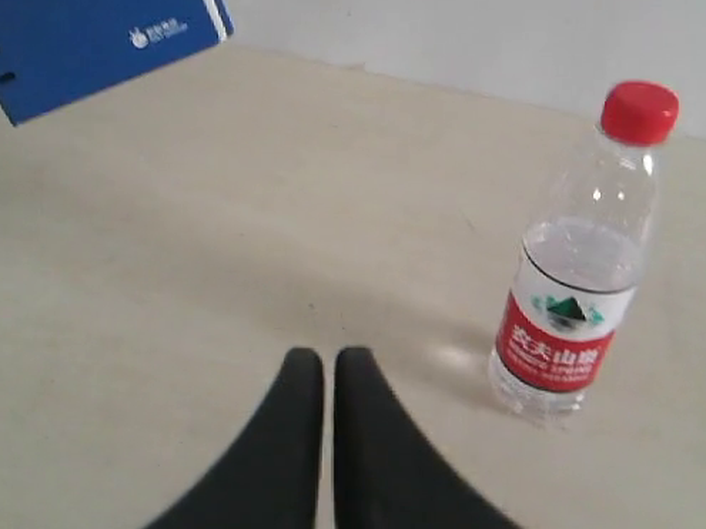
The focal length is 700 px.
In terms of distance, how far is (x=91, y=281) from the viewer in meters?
0.540

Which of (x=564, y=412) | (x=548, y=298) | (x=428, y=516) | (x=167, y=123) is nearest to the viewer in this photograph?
(x=428, y=516)

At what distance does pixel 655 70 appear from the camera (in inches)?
26.28

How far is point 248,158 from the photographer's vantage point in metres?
0.658

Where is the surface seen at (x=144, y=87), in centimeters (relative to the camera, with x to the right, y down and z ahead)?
(-22.8, -19.3, 75.4)

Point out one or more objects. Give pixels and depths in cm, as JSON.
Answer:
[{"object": "bottle", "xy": [578, 264], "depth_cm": 36.4}]

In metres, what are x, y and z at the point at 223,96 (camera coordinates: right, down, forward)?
(-0.140, -0.181, 0.742)

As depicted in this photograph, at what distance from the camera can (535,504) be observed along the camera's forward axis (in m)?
0.421

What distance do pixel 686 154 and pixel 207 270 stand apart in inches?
18.53

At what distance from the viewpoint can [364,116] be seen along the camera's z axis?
0.716 m

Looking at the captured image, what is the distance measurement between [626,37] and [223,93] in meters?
0.409

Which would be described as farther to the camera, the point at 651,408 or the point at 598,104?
the point at 598,104

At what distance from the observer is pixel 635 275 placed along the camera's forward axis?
37.0 cm

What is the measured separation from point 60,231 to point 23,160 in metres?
0.122

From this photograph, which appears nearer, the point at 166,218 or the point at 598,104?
the point at 166,218

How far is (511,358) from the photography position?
429 millimetres

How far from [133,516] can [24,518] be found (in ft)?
0.200

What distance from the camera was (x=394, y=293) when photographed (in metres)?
0.536
